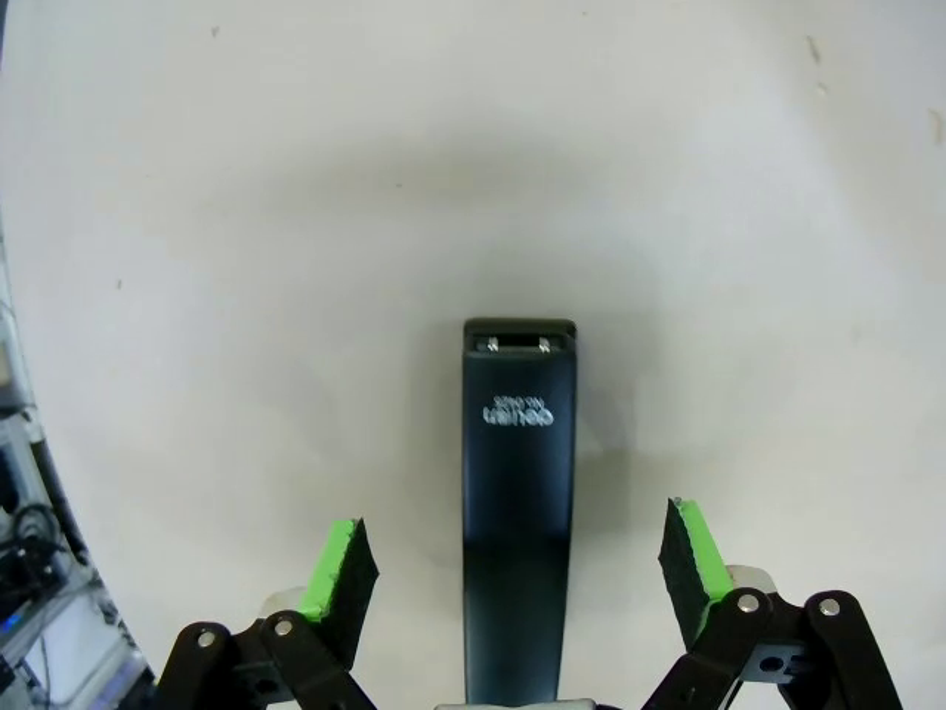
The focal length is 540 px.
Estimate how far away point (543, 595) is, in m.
0.14
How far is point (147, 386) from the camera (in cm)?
18.1
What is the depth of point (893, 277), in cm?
14.5
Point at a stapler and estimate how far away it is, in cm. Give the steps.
Pixel: (518, 490)
Edge pixels: (463, 511), (572, 511)
Span in the image = 572 - 463 = 109 px
Actual span ≈ 2.8 cm
Distance = focal length * actual span / span in the image = 540 * 2.8 / 109 = 13.9 cm
